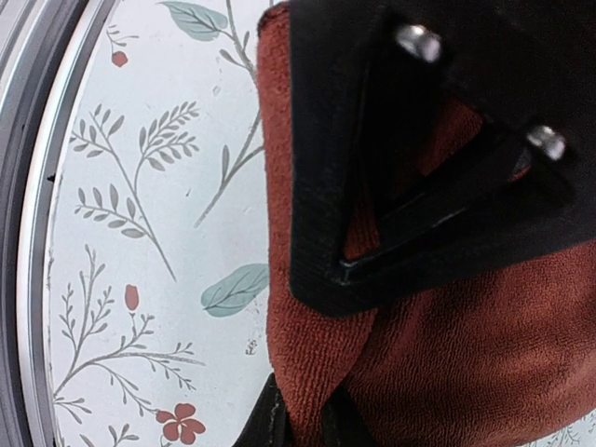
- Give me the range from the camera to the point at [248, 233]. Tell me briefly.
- The point at [248, 233] sits about 97 millimeters away.
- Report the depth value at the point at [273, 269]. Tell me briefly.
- Approximately 85 millimeters.
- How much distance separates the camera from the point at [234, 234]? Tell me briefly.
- About 97 millimeters.
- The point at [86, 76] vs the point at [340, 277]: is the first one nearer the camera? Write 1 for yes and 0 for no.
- 0
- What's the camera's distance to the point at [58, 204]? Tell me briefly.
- I'd say 92 millimeters.
